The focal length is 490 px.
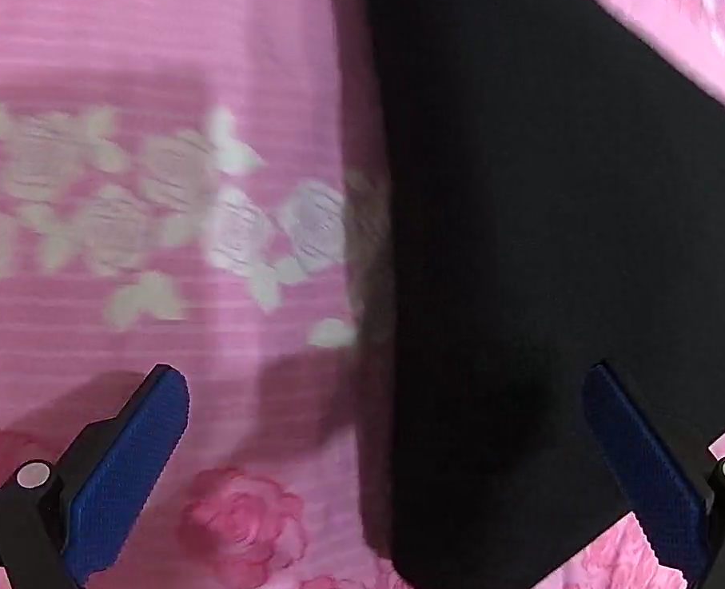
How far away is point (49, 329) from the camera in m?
0.10

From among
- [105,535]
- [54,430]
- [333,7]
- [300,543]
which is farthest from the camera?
[333,7]

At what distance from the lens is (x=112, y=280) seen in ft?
0.36

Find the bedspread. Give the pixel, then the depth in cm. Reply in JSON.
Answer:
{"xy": [64, 13], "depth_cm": 10.6}

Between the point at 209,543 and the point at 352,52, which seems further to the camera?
the point at 352,52

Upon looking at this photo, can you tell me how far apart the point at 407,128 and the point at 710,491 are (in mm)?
118

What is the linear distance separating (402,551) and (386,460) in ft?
0.09

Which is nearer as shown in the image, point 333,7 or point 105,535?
point 105,535

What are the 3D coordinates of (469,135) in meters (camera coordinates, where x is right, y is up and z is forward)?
(0.029, 0.043, 0.128)

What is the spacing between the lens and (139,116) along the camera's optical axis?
0.12 metres

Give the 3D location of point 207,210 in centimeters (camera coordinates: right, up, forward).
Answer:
(-4.0, 2.1, 12.3)

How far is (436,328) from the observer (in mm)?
129

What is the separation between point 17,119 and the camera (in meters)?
0.10

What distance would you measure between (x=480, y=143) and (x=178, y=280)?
87mm

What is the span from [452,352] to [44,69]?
0.433 feet

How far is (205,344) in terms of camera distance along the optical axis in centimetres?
12.0

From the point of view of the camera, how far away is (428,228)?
13.1cm

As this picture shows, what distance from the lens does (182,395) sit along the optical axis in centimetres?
11.0
